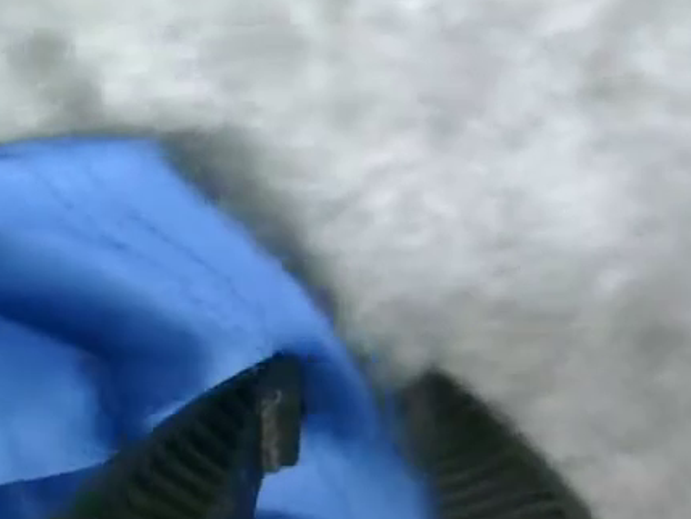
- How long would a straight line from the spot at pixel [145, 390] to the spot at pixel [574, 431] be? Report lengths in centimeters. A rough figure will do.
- approx. 7 cm
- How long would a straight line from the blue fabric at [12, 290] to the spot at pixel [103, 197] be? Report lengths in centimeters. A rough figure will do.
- approx. 2 cm
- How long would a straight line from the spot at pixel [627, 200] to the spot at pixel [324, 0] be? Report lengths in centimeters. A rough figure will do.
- approx. 5 cm
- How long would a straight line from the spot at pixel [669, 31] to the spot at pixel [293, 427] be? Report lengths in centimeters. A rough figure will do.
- approx. 8 cm
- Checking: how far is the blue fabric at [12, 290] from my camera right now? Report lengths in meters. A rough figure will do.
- approx. 0.11 m
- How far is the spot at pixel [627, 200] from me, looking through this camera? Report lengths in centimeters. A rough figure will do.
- approx. 10 cm
